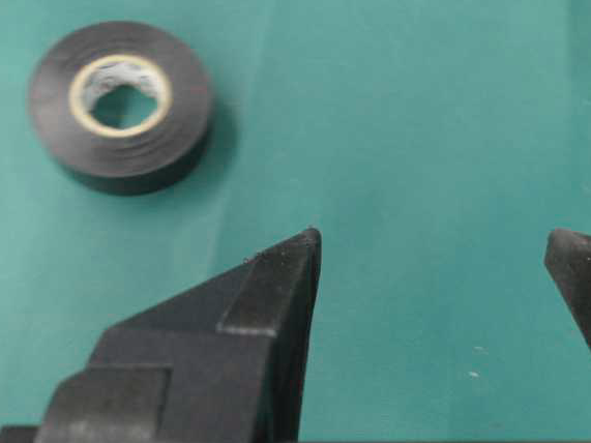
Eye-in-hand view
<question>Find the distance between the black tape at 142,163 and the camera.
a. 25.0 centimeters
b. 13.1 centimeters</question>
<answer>a</answer>
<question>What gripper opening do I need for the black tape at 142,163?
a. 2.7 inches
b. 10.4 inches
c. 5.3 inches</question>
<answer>a</answer>
